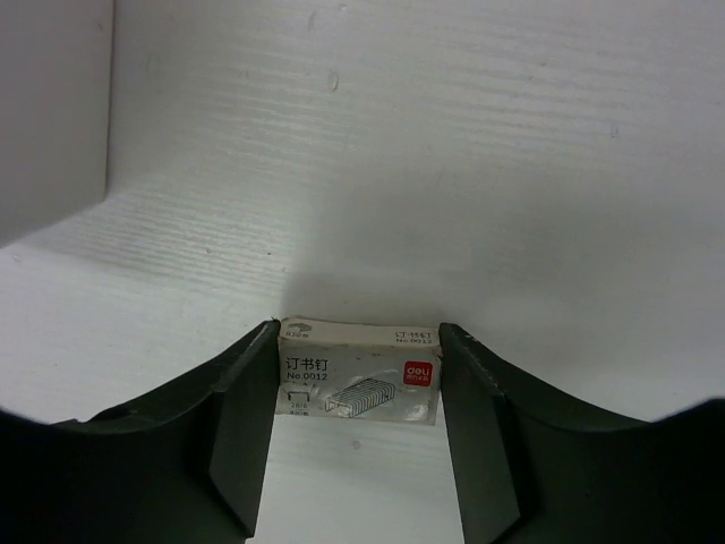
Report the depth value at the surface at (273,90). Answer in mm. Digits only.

129

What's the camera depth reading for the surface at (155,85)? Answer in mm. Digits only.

131

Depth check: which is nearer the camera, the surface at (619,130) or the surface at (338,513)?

surface at (619,130)

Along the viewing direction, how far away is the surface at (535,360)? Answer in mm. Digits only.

155

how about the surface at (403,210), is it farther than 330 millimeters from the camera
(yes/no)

no

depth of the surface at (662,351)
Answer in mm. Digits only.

150

